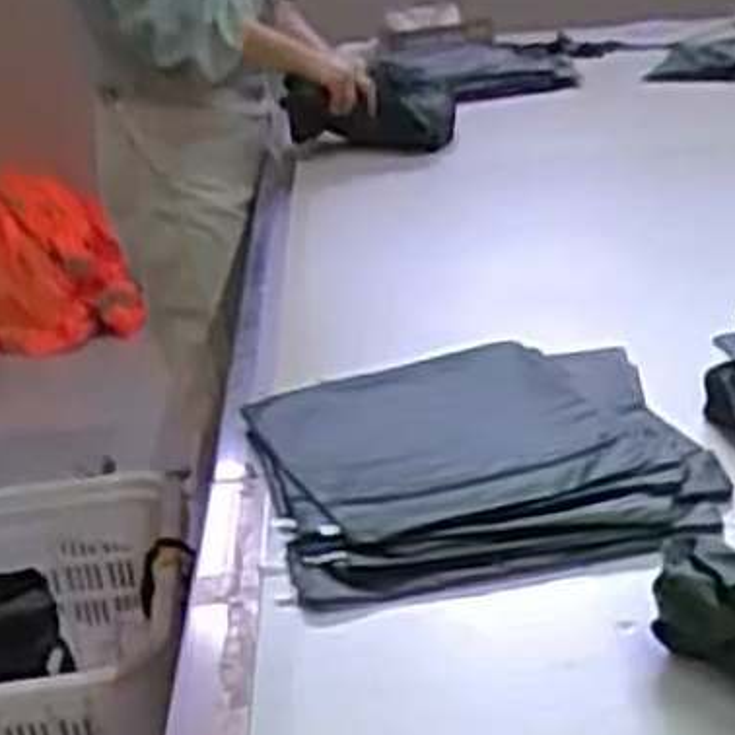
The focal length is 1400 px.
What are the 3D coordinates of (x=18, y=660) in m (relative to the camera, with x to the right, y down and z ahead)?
(-0.475, 0.400, 1.925)

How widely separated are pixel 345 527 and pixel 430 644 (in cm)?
13.6

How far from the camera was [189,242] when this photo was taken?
1995mm

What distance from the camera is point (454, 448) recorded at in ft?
3.821

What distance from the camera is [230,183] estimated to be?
2068 mm

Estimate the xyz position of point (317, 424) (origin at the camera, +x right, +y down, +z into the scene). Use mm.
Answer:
(-42, 50, 1209)

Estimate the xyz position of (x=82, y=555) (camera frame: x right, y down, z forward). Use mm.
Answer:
(-431, 286, 2147)

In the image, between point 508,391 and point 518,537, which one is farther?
point 508,391

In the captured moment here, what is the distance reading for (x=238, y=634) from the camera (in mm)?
928

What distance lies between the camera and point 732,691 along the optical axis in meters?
0.794

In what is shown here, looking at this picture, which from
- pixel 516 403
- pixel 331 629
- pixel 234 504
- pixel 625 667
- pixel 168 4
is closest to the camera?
pixel 625 667

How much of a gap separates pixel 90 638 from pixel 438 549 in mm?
1402

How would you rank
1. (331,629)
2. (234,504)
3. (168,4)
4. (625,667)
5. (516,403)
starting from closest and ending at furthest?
(625,667), (331,629), (234,504), (516,403), (168,4)

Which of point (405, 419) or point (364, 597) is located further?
point (405, 419)

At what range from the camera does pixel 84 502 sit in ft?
6.840

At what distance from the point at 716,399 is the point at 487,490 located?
0.245 m

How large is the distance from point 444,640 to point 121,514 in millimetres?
1244

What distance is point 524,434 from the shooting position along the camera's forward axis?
3.802 ft

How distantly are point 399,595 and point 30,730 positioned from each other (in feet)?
2.789

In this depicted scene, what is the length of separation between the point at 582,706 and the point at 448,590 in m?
0.155

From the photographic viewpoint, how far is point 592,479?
1029 millimetres

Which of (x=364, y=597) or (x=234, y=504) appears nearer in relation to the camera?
(x=364, y=597)

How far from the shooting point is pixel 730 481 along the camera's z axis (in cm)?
101.6
